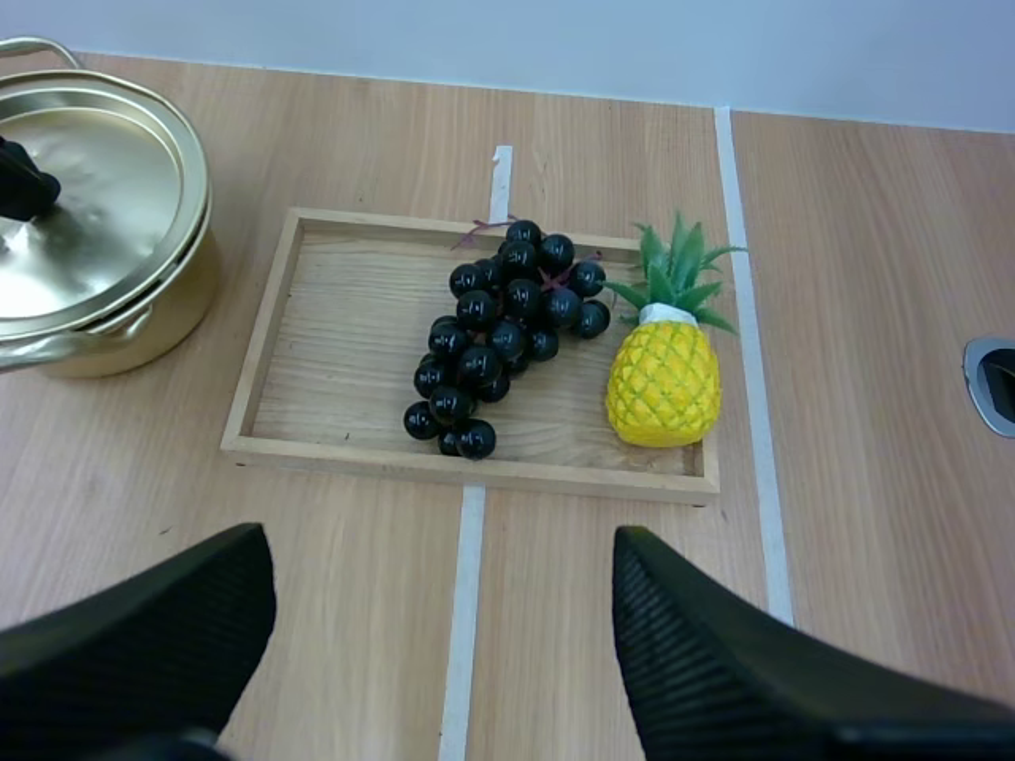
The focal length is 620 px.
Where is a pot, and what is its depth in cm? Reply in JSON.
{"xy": [107, 262], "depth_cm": 30.2}
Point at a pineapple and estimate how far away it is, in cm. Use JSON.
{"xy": [663, 392], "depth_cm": 29.6}
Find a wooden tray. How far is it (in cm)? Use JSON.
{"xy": [357, 292], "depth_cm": 37.5}
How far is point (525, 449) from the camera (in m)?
0.34
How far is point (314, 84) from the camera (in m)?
0.46
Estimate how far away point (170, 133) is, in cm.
33.2
